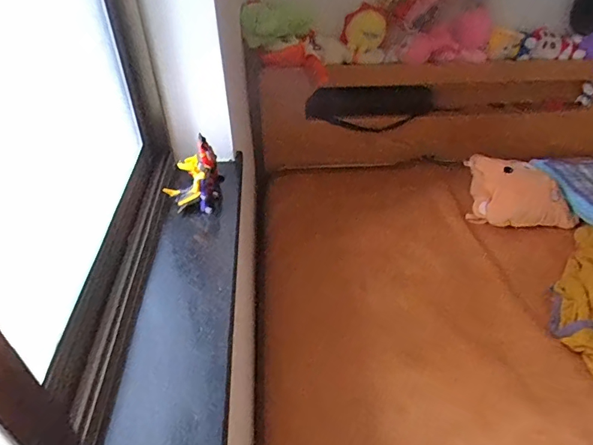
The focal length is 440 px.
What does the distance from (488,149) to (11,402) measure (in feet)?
7.170

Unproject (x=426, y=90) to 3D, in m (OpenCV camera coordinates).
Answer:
(0.517, -0.525, 1.722)

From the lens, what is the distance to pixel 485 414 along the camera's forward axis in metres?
1.003

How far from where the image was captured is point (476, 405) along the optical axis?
3.343 feet

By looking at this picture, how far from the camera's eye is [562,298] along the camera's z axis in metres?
1.214

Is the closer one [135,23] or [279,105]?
[135,23]

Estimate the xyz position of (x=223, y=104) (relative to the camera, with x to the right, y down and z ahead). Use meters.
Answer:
(-0.167, -0.272, 1.020)

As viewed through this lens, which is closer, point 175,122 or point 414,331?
point 175,122

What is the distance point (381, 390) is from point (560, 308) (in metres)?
0.580

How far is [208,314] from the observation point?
2.443 feet

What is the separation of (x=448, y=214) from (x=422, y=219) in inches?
3.45

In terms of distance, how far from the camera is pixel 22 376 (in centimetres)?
44.1

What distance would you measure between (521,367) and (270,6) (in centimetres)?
136.2

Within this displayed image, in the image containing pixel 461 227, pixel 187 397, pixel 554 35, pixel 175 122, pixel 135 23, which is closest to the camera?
pixel 187 397

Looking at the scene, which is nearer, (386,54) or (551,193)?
(551,193)

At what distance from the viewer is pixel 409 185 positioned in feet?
5.098

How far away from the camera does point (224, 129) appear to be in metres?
1.046

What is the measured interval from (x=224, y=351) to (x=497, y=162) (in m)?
1.246

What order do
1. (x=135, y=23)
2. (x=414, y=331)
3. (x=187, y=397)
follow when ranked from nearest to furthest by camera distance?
(x=187, y=397), (x=135, y=23), (x=414, y=331)

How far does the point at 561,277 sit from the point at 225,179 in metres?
0.999

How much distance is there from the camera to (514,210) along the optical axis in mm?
1543

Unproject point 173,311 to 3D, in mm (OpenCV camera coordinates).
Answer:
(-212, 154, 769)

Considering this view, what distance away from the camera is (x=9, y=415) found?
1.324ft
